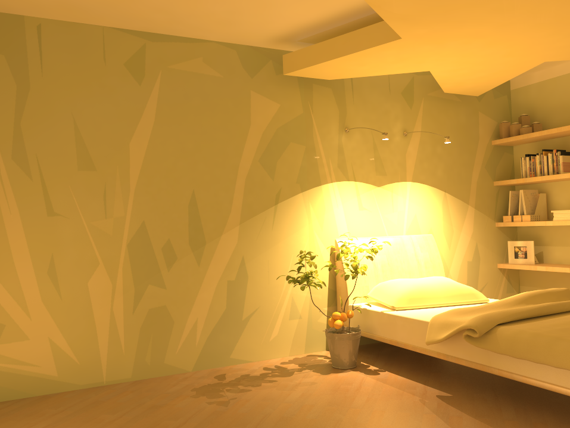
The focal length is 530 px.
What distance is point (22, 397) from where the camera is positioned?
10.7 ft

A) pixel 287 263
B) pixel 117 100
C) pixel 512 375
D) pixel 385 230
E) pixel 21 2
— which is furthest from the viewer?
pixel 385 230

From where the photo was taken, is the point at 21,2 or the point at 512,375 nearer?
the point at 512,375

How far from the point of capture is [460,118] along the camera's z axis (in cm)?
501

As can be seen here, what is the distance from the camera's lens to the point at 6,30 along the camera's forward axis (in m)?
3.28

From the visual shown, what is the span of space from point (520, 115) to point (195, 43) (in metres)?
3.21

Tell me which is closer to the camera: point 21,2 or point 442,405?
point 442,405

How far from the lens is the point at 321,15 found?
11.5ft

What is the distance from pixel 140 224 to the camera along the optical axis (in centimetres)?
362

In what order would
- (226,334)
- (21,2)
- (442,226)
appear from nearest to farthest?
(21,2)
(226,334)
(442,226)

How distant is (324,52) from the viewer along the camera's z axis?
3725mm

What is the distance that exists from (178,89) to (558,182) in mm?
3528

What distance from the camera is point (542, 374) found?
2604mm

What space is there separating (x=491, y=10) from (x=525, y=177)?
8.06 feet

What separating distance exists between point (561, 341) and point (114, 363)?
8.73 ft

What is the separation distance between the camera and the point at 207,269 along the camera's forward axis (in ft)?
12.5

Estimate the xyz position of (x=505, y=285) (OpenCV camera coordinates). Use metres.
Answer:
(2.16, 0.70, 5.20)

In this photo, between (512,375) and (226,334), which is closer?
(512,375)

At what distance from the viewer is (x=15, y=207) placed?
10.7ft

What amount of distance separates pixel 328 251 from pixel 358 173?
2.36ft

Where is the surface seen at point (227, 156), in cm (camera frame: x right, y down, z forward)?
(-43, -43, 392)

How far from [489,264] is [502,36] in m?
2.46

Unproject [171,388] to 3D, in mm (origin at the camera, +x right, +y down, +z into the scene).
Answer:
(-718, 1109, 3351)
